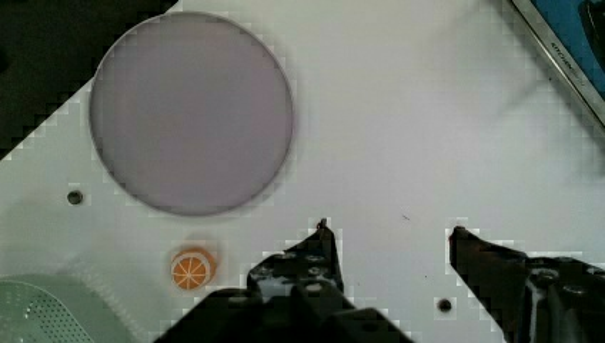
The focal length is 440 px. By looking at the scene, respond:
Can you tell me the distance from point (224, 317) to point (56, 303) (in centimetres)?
49.6

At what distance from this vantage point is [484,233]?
514mm

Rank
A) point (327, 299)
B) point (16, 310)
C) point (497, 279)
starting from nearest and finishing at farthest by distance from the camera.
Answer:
1. point (327, 299)
2. point (497, 279)
3. point (16, 310)

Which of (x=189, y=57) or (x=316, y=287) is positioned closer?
(x=316, y=287)

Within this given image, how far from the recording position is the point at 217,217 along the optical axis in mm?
527

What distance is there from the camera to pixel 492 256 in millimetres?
151

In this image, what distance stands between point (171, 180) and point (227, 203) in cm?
7.0

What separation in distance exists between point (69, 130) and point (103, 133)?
2.28 inches

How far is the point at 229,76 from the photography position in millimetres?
513

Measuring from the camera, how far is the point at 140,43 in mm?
505

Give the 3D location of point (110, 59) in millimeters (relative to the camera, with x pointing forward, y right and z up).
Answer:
(501, -226, 123)

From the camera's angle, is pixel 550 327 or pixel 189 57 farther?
pixel 189 57

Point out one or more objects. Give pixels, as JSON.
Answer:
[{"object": "lilac plate", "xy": [189, 115]}, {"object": "orange slice", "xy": [191, 267]}]

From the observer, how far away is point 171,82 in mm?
512

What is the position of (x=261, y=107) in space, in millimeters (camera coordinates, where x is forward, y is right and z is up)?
(514, -56, 70)

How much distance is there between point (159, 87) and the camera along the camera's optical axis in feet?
1.676

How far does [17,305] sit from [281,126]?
1.197 feet

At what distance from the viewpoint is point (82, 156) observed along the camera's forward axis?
53.3cm
